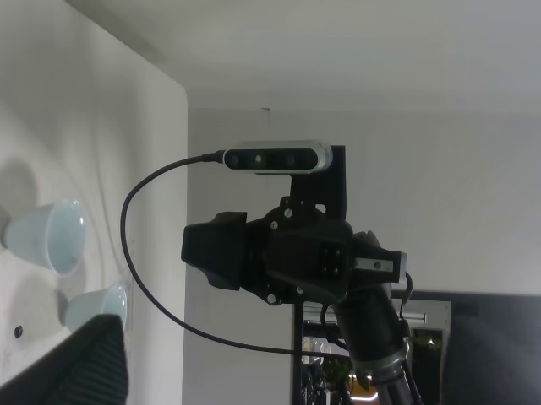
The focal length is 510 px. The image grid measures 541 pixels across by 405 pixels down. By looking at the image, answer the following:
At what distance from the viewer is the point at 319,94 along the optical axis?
105.8cm

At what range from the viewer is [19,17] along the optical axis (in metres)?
0.398

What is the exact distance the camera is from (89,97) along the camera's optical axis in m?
0.515

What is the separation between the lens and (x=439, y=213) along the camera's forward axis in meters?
1.334

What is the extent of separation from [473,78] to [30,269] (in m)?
0.798

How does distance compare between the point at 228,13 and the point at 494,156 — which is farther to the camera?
the point at 494,156

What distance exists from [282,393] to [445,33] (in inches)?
36.72

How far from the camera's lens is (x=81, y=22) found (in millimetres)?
496

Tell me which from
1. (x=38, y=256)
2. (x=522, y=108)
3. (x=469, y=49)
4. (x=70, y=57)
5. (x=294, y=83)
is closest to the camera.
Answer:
(x=38, y=256)

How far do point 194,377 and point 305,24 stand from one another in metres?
0.928

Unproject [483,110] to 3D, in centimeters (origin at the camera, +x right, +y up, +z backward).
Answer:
(50.6, 21.2, -122.5)

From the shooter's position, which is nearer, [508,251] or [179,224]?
[179,224]

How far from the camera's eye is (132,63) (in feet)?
2.067

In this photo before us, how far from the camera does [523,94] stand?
3.435 feet

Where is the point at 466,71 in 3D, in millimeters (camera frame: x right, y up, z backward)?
(329, 217, -868)

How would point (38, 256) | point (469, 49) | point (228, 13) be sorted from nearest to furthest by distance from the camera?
point (38, 256)
point (228, 13)
point (469, 49)

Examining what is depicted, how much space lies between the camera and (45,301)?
42.6 cm

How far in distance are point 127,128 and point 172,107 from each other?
0.658 ft

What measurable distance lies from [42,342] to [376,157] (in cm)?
101.6

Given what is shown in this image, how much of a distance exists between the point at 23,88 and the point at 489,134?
3.802 ft

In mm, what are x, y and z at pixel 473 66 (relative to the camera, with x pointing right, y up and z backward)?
(330, 217, -838)

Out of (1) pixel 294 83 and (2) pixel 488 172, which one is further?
(2) pixel 488 172

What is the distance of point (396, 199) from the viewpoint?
1.327m
